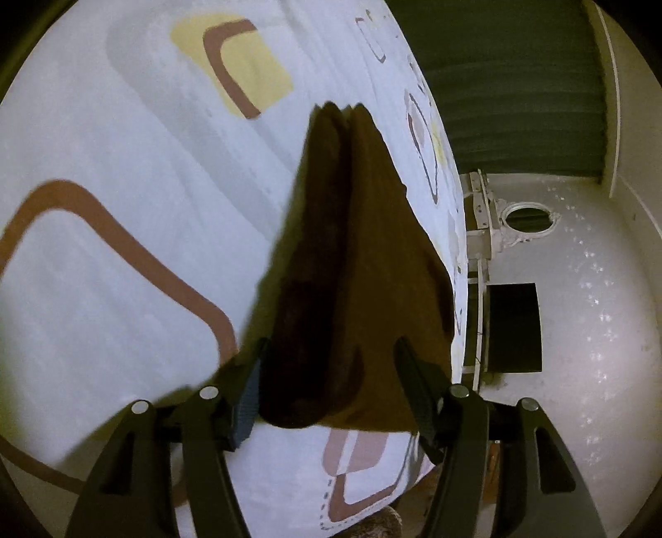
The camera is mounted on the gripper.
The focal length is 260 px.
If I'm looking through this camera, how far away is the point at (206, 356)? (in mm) From the viewpoint of this photo, the point at (206, 356) is 91 mm away.
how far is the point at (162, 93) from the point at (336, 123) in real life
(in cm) The point at (336, 123) and the point at (162, 93) sit about 13.2 cm from each other.
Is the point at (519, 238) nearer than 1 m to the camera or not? No.
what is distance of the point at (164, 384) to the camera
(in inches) In camera coordinates, the point at (164, 384) has a depth of 2.9 in.
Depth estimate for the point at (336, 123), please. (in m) The point at (336, 123) has a depth from the camera of 0.169 m.
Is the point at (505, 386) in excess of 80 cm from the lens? Yes.
